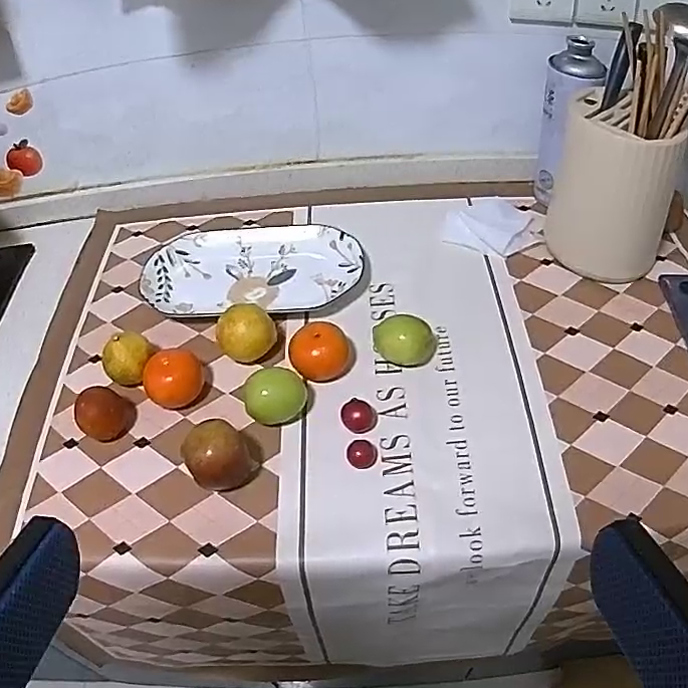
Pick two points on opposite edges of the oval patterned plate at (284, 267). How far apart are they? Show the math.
Real span ≈ 28.0 cm
Opposite edges: (140, 273), (363, 267)
Apparent span = √((363 − 140)² + (273 − 267)²) = 223 px
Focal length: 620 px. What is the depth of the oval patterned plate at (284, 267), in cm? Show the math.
Distance = focal length × real span ÷ apparent span = 620 × 28.0 ÷ 223 = 77.8 cm
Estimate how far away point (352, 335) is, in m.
0.689
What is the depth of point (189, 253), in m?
0.792
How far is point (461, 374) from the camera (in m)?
0.639
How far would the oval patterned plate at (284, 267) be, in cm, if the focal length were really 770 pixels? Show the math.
Distance = focal length × real span ÷ apparent span = 770 × 28.0 ÷ 223 = 96.7 cm
